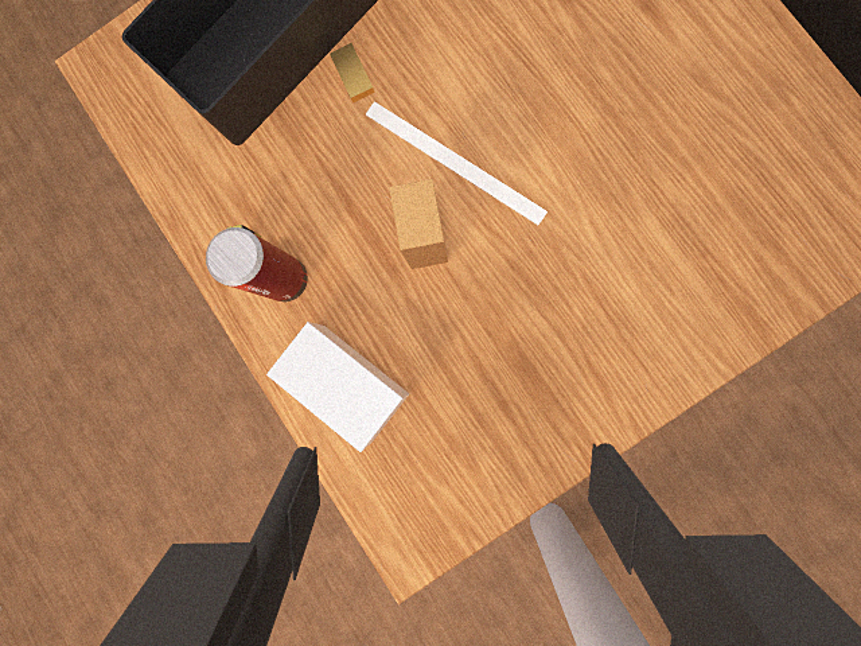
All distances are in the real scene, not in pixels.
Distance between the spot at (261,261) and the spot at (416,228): 14.3cm
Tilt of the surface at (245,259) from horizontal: 0 degrees
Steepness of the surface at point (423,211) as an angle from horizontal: 0 degrees
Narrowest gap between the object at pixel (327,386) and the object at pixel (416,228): 11.1cm
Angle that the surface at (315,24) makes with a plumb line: 0 degrees
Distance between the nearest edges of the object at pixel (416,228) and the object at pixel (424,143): 4.6cm
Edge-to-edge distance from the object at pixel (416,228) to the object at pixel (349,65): 14.9cm
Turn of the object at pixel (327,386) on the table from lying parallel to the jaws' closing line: 39 degrees
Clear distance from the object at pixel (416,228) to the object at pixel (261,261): 11.8cm
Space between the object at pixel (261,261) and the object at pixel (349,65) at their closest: 19.4cm
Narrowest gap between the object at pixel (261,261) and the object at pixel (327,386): 4.4cm
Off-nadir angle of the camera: 6 degrees
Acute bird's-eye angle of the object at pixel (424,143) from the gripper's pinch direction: 35 degrees
